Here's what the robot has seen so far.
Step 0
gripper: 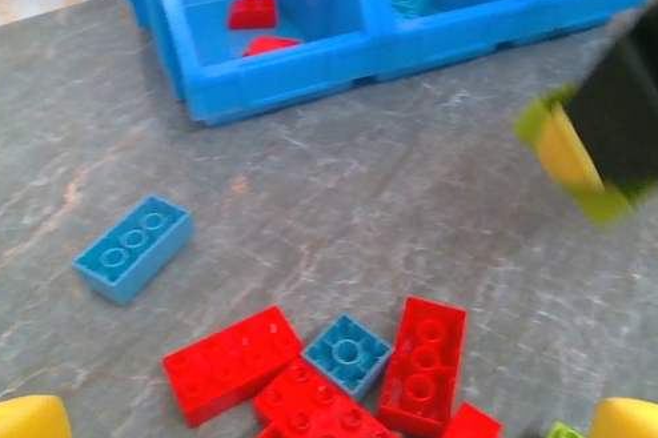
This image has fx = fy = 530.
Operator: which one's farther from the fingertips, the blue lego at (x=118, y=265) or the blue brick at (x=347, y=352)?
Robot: blue lego
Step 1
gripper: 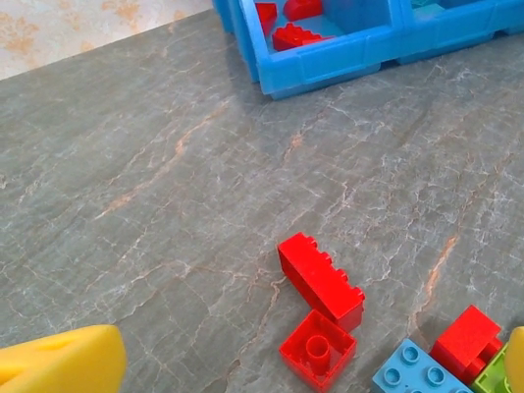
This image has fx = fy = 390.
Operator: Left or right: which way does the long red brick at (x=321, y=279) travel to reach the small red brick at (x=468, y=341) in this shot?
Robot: right
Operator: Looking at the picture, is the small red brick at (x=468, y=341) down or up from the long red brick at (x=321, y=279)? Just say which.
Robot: down
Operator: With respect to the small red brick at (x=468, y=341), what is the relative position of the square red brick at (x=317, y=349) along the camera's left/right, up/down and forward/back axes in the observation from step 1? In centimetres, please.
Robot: 8 left, 1 down, 1 forward
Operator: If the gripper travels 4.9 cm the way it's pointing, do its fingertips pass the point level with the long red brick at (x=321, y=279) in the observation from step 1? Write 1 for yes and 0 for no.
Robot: 0
